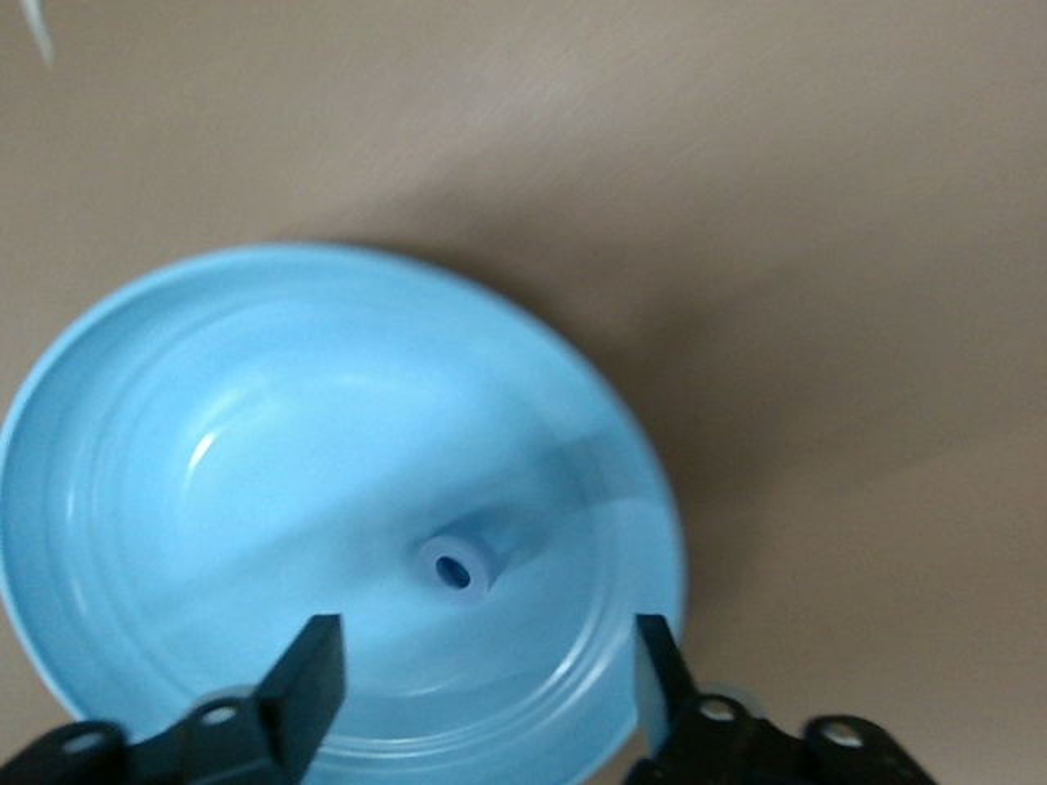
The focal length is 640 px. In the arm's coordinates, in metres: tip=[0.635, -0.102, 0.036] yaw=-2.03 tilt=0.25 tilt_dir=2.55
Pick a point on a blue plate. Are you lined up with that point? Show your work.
Blue plate: pixel (146, 409)
Going straight down, the gripper lands at: (498, 565)
Error right in the picture ~ -0.099 m
Error up in the picture ~ 0.053 m
Picture right, in the arm's axes = (cos(yaw), sin(yaw)) = (cos(-2.03), sin(-2.03)) = (-0.443, -0.896)
Picture up, in the arm's axes = (-sin(yaw), cos(yaw)) = (0.896, -0.443)
Move = error right * picture right + error up * picture up = -0.099 * (-0.443, -0.896) + 0.053 * (0.896, -0.443) = (0.091, 0.065) m
Target = tip + move = (0.635, -0.102) + (0.091, 0.065) = (0.726, -0.037) m
Distance to move = sqrt(0.091**2 + 0.065**2) = 0.112 m
Lined up (within 0.02 m)? 0.112 >= 0.02, so no
